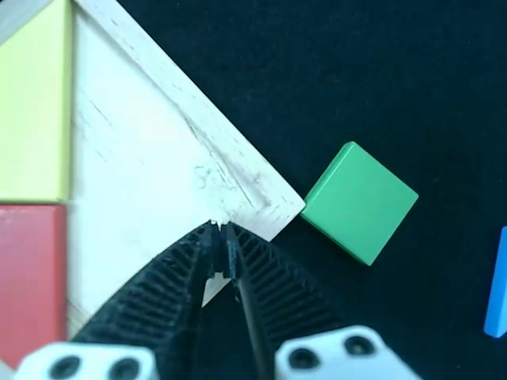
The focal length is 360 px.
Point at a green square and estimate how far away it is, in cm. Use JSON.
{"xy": [361, 202], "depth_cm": 14.2}
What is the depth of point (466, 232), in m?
0.158
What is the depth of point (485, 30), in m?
0.158
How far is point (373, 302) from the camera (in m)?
0.151
